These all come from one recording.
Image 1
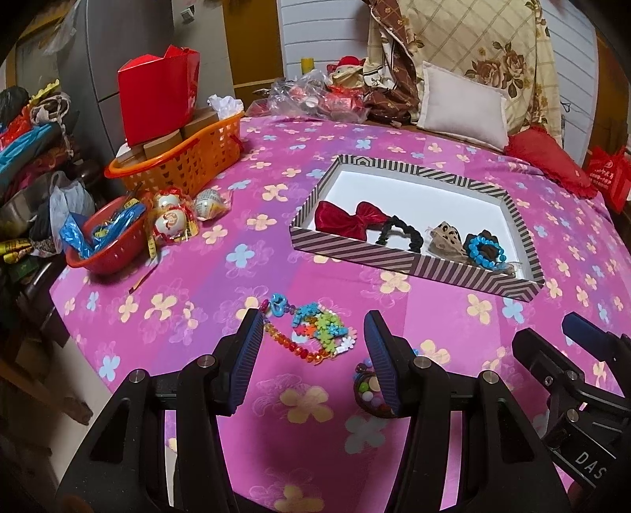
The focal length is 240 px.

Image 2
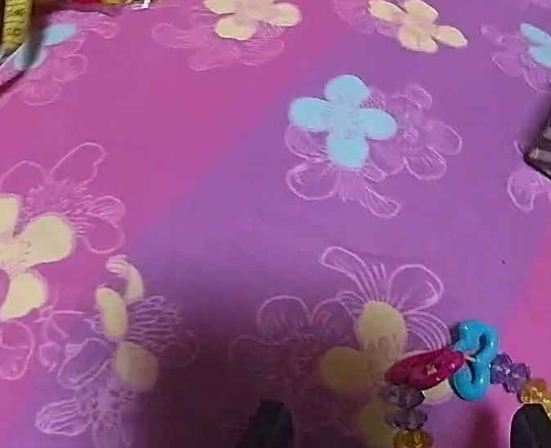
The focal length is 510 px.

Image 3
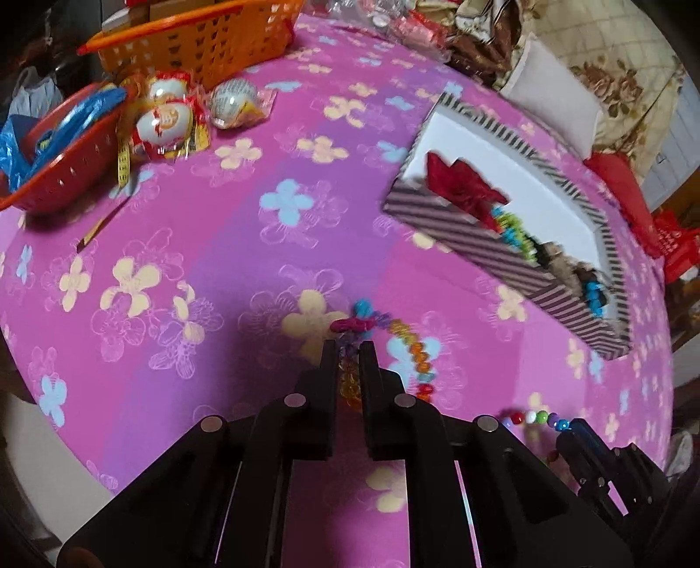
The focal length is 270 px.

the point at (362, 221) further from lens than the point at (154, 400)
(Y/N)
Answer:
Y.
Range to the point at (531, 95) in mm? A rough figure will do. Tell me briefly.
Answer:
Close to 541 millimeters.
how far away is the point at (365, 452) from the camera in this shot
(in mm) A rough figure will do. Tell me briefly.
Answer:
That's 126 millimeters.
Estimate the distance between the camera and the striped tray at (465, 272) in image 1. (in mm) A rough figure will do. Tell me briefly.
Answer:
Its depth is about 224 millimeters.
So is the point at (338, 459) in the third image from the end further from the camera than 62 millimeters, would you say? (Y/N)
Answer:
Y.
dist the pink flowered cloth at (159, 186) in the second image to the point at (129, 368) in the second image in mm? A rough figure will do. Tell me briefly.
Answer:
58 millimeters or so.
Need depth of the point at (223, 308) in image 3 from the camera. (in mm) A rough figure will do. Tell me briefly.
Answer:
It's 142 millimeters away.
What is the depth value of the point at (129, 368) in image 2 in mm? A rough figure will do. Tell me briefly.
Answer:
That's 133 millimeters.
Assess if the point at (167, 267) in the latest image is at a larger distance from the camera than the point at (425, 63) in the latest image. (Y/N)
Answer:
N.
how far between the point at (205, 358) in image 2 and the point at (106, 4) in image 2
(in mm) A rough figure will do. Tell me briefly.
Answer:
Around 157 millimeters.
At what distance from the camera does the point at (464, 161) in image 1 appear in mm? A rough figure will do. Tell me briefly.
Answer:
The depth is 479 millimeters.
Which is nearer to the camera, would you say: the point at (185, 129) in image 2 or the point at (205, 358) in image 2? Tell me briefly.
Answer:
Should be the point at (205, 358) in image 2.
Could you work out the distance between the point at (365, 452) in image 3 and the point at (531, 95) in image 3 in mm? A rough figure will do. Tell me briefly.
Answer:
The distance is about 999 millimeters.
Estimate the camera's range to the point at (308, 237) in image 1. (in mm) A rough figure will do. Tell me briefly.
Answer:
Its depth is about 279 millimeters.
